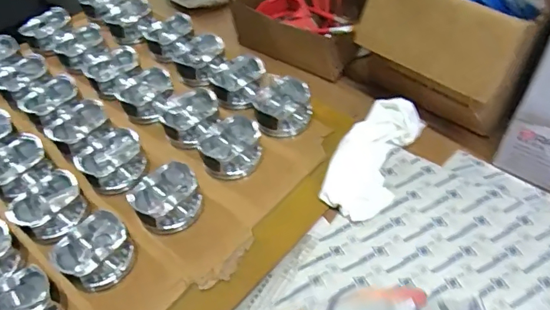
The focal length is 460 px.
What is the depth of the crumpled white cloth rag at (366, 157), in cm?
60.3
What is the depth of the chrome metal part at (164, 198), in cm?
56.9
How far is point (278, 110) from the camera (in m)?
0.636
